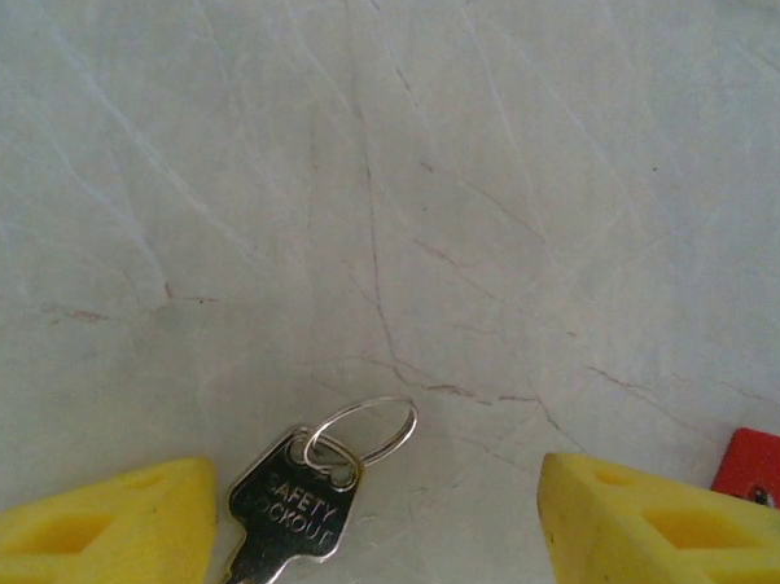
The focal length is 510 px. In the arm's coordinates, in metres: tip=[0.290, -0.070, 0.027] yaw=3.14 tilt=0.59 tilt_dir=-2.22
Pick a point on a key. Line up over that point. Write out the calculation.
Key: pixel (292, 506)
Going straight down, the gripper lands at: (359, 465)
Gap right in the image: about -0.014 m
Gap up in the image: about -0.006 m
Image right, in the arm's axes = (cos(yaw), sin(yaw)) = (cos(3.14), sin(3.14)) = (-1.000, 0.002)
Image up, in the arm's axes = (-sin(yaw), cos(yaw)) = (-0.002, -1.000)
Move = gap right * image right + gap up * image up = -0.014 * (-1.000, 0.002) + (-0.006) * (-0.002, -1.000) = (0.014, 0.006) m
Target = tip + move = (0.290, -0.070) + (0.014, 0.006) = (0.304, -0.064) m
Length of the move = sqrt(0.014^2 + 0.006^2) = 0.015 m
Lined up already (within 0.02 m)? 0.015 < 0.02, so yes
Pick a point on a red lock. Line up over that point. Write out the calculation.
Red lock: pixel (758, 462)
Going straight down, the gripper lands at: (359, 465)
Gap right in the image: about 0.104 m
Gap up in the image: about -0.010 m
Image right, in the arm's axes = (cos(yaw), sin(yaw)) = (cos(3.14), sin(3.14)) = (-1.000, 0.002)
Image up, in the arm's axes = (-sin(yaw), cos(yaw)) = (-0.002, -1.000)
Move = gap right * image right + gap up * image up = 0.104 * (-1.000, 0.002) + (-0.010) * (-0.002, -1.000) = (-0.104, 0.010) m
Target = tip + move = (0.290, -0.070) + (-0.104, 0.010) = (0.186, -0.060) m
Length of the move = sqrt((-0.104)^2 + 0.010^2) = 0.104 m
Lined up already (within 0.02 m)? 0.104 >= 0.02, so no
